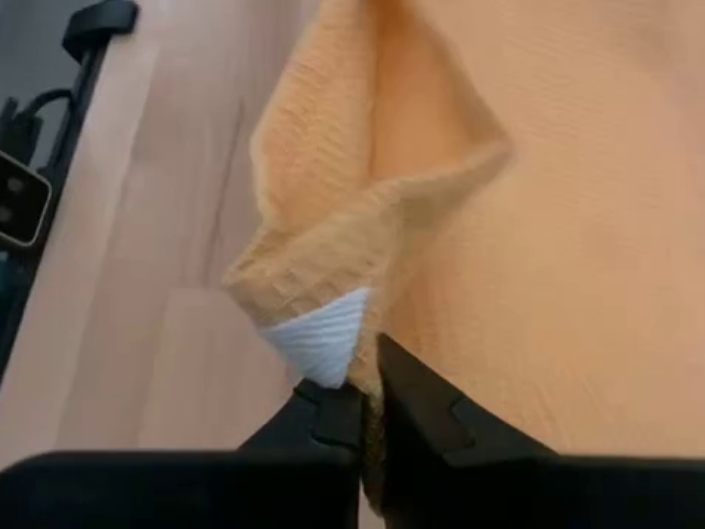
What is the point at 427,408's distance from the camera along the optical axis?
69mm

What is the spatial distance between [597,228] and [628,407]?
71 mm

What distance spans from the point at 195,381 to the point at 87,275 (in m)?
0.095

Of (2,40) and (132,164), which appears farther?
(2,40)

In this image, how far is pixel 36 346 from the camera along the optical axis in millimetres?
246

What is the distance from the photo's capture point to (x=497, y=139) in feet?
0.729

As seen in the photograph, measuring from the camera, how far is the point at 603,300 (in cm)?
19.3

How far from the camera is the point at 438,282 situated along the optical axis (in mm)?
203

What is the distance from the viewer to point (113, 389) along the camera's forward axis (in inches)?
8.98

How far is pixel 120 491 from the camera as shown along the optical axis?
3.3 cm

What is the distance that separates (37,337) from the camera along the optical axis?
0.248 meters

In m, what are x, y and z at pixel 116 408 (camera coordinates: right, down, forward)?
(-0.116, 0.071, 0.224)

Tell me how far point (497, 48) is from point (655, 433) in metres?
0.186

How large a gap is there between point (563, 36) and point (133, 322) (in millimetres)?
259

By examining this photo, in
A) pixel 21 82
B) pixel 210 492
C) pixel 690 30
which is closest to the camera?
pixel 210 492

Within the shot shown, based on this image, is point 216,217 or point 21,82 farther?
point 21,82

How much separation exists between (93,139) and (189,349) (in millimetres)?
162

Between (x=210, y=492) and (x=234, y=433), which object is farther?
(x=234, y=433)

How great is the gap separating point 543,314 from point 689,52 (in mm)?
140

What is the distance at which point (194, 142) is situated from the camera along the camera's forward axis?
27.3cm

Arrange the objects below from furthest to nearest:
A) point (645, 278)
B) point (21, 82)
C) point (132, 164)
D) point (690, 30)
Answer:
1. point (21, 82)
2. point (132, 164)
3. point (690, 30)
4. point (645, 278)

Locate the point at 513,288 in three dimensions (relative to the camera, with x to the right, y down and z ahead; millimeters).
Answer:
(66, 10, 199)

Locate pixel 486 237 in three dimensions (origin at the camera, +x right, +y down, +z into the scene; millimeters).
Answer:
(57, -12, 208)
